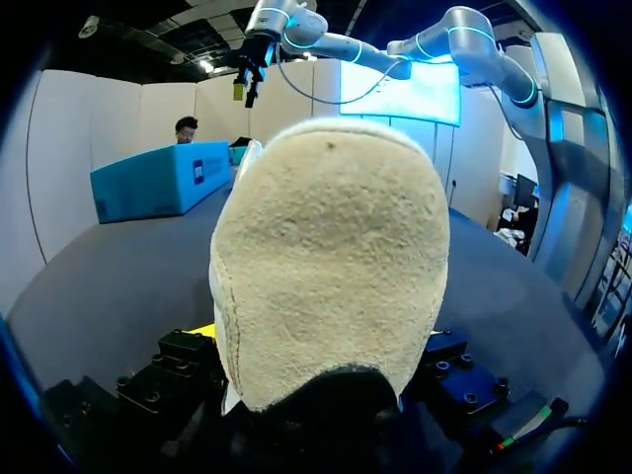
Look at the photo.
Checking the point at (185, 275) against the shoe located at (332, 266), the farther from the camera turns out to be the point at (185, 275).
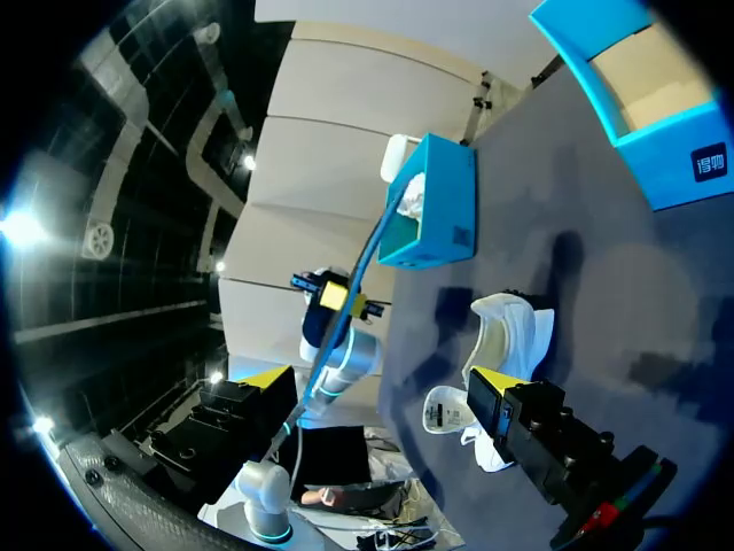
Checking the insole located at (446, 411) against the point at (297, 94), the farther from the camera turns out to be the point at (297, 94).
